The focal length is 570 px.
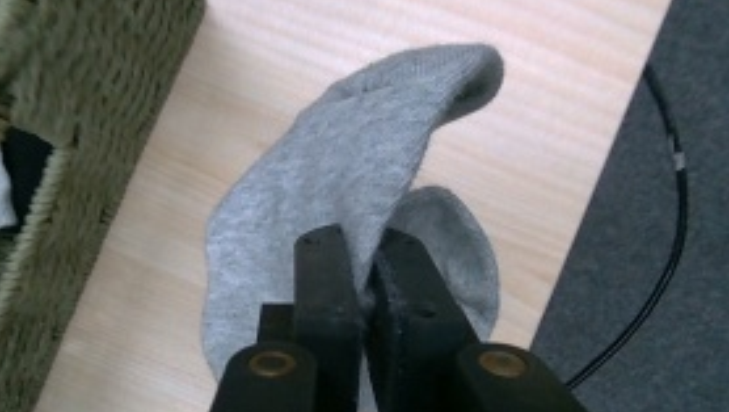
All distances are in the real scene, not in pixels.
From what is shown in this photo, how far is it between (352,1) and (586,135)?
0.390 feet

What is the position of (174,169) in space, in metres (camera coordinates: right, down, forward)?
(-0.086, -0.017, 0.250)

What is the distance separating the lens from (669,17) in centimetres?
94.3

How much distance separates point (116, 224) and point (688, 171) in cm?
92.0

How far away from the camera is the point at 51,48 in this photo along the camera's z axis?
154mm

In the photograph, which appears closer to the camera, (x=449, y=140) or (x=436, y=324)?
(x=436, y=324)

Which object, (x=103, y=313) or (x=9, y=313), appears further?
(x=103, y=313)

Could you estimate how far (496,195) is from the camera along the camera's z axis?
259 millimetres

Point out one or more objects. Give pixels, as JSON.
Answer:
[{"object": "black cable", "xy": [680, 211]}]

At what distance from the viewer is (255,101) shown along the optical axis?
255 mm

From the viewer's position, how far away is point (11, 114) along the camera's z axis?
0.15 meters

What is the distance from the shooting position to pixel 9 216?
220 millimetres

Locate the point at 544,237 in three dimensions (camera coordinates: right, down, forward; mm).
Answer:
(78, 14, 260)

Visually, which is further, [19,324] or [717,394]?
[717,394]

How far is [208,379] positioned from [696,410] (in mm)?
926

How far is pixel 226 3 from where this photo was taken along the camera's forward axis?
257 mm

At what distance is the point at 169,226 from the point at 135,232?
1.6 cm

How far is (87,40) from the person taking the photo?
0.560 ft
